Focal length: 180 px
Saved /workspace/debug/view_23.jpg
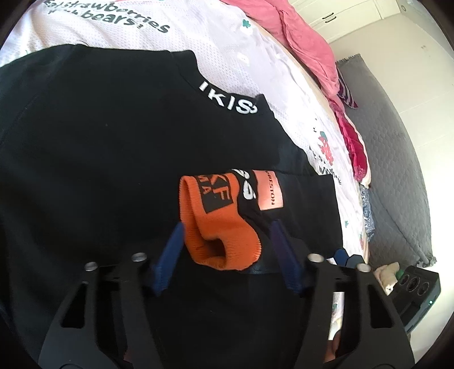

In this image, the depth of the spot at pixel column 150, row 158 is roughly 0.117 meters.
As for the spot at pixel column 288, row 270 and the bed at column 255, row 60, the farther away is the bed at column 255, row 60.
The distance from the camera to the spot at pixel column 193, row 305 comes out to 0.105 meters.
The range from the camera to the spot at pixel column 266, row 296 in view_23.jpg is 0.151 meters.
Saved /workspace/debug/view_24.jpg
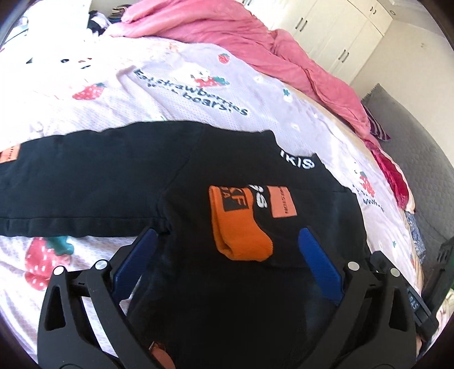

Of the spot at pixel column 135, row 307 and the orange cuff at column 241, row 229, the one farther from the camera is the orange cuff at column 241, row 229.
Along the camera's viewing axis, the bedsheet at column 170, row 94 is 0.286 meters out.
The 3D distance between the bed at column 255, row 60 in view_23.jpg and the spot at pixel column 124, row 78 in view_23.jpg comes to 0.311 meters.
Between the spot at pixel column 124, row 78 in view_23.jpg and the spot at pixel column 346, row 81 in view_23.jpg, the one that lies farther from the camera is the spot at pixel column 346, row 81 in view_23.jpg.
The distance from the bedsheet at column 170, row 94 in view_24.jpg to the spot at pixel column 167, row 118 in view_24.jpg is 0.088 meters.
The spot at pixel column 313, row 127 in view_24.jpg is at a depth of 0.502 meters.
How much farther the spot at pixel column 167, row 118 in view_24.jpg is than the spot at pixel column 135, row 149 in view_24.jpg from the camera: 0.061 meters.
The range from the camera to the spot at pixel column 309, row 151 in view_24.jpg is 0.376 meters.
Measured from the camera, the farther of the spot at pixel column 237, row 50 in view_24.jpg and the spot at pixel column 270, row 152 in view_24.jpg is the spot at pixel column 237, row 50 in view_24.jpg.
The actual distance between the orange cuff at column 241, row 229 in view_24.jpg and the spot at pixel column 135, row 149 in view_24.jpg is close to 0.146 meters.
